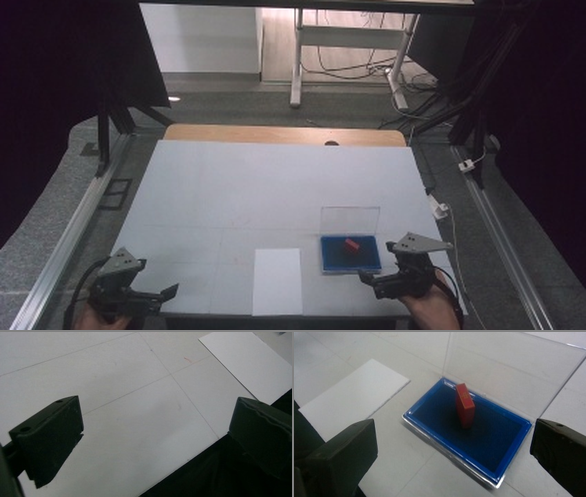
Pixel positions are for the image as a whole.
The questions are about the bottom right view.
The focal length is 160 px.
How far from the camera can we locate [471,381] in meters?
0.238

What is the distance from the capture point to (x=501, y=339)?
0.558ft

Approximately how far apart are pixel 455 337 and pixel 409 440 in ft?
0.481

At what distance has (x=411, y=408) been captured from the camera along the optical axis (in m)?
0.203

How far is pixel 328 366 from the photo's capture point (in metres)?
0.299

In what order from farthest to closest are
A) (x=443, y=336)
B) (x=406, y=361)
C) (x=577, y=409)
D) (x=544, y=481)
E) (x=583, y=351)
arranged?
(x=443, y=336) → (x=406, y=361) → (x=577, y=409) → (x=544, y=481) → (x=583, y=351)

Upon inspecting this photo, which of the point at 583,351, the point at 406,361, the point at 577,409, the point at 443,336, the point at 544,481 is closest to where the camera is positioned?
the point at 583,351

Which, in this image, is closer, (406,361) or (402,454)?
(402,454)

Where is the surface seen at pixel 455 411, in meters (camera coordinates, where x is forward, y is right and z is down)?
(0.195, 0.019, -0.004)

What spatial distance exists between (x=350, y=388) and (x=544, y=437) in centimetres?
27.6

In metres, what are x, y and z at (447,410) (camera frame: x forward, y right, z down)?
(0.197, 0.010, -0.005)

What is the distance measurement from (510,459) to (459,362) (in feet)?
0.472

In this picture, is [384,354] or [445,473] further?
[384,354]

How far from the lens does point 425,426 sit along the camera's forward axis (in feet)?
0.612

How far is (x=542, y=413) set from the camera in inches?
7.66

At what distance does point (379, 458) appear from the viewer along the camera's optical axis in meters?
0.186

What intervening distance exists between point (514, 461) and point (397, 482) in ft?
0.428

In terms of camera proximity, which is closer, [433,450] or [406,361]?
[433,450]

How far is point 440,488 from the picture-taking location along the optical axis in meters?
0.163

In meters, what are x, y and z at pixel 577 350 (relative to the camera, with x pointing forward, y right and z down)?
(0.132, 0.116, -0.054)

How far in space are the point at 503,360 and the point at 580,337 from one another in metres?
0.212

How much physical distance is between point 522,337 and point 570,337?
0.210 m

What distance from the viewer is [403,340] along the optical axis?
1.051ft
